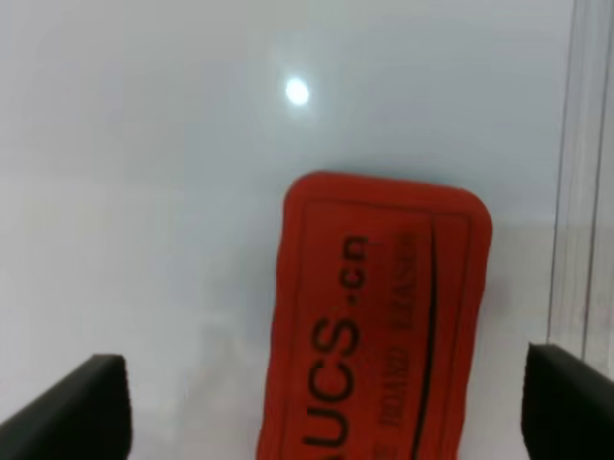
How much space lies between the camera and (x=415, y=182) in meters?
0.176

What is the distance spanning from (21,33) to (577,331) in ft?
0.660

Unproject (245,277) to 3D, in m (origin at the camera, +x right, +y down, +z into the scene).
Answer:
(-0.021, 0.015, 0.195)

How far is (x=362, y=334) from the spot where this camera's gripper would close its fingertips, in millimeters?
57

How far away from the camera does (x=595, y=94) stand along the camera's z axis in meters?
0.181

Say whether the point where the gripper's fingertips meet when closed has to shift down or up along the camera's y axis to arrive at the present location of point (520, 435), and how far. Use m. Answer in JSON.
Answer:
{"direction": "down", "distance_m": 0.037}

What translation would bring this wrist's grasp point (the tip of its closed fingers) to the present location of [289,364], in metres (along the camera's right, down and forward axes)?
(-0.009, 0.011, 0.059)

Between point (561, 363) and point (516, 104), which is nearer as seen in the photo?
point (561, 363)

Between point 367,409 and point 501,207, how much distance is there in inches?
2.99

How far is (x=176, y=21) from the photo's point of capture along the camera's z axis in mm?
184

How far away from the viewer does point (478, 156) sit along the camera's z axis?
185mm

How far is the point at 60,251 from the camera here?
0.649ft

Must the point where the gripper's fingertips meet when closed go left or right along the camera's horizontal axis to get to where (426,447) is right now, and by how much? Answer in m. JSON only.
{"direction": "right", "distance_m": 0.033}

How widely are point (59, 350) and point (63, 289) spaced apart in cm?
2.1

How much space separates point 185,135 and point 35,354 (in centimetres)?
9.2

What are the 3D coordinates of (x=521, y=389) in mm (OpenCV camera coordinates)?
(70, 52, 195)

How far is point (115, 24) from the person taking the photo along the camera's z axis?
0.185 m

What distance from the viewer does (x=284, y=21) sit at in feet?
0.599

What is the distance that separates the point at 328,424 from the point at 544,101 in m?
0.120

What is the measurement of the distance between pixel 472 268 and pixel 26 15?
6.28 inches

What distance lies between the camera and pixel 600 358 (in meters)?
0.190

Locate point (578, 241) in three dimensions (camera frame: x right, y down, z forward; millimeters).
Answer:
(85, 3, 186)

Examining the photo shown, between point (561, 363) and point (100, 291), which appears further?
point (100, 291)

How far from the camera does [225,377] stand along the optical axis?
19.9cm

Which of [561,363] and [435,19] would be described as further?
[435,19]
